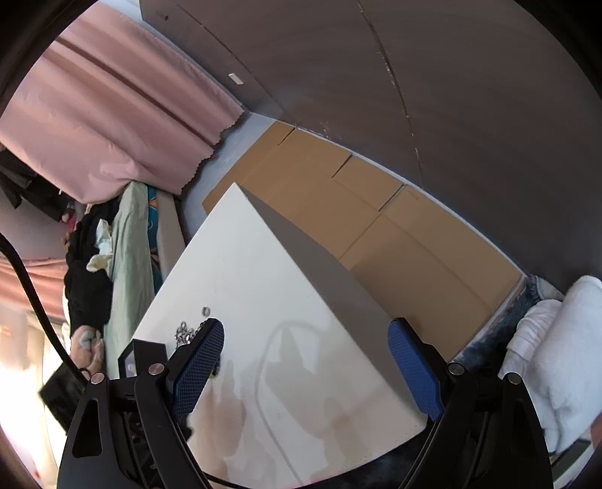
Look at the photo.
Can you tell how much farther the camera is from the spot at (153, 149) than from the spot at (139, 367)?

32.8 inches

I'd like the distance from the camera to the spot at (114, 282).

23.5 inches

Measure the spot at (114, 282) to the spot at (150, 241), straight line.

10.5 inches

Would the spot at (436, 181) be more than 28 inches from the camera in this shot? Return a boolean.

false

